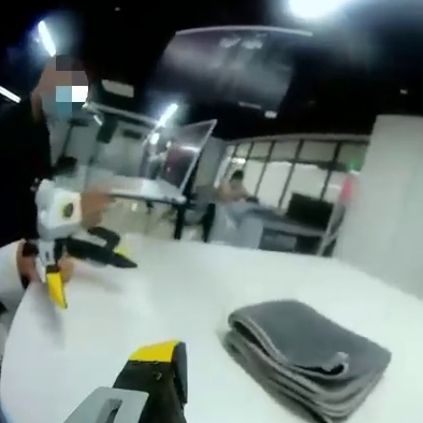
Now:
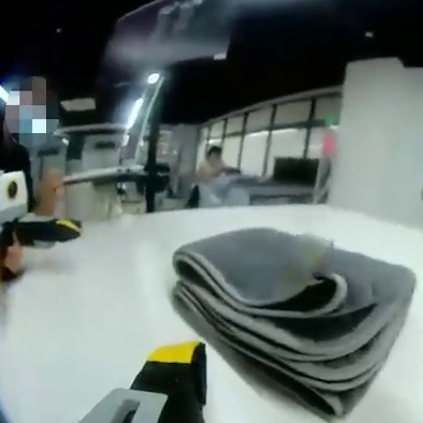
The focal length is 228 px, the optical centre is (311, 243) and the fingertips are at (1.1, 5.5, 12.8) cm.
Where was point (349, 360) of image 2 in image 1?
[341, 400]
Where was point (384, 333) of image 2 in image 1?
[364, 389]
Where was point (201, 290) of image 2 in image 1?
[253, 345]
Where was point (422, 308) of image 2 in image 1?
[393, 372]
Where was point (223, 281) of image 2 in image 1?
[272, 345]
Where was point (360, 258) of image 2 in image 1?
[359, 340]
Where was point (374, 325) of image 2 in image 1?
[358, 383]
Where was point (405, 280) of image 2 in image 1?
[384, 356]
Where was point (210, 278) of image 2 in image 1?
[262, 340]
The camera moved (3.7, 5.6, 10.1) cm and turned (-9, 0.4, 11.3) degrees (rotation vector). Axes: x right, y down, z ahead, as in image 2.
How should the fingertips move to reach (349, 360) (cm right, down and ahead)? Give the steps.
Match in image 1: (341, 400)
Lens distortion: too large to triangulate
Depth by eye ≈ 11.8 cm
Right of the camera ≈ 2.2 cm
Down from the camera ≈ 6.8 cm
From the fingertips = (right, down, depth) - fingertips = (2.2, 6.8, 11.8) - (1.1, 5.5, 12.8) = (1.1, 1.3, -1.0) cm
Would closing now pinch that exact spot? maybe
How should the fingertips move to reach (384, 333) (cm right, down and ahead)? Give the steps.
Match in image 1: (364, 389)
Lens distortion: too large to triangulate
Depth by eye ≈ 14.4 cm
Right of the camera ≈ 5.1 cm
Down from the camera ≈ 6.2 cm
From the fingertips = (right, down, depth) - fingertips = (5.1, 6.2, 14.4) - (1.1, 5.5, 12.8) = (4.0, 0.7, 1.6) cm
Would closing now pinch that exact spot? no
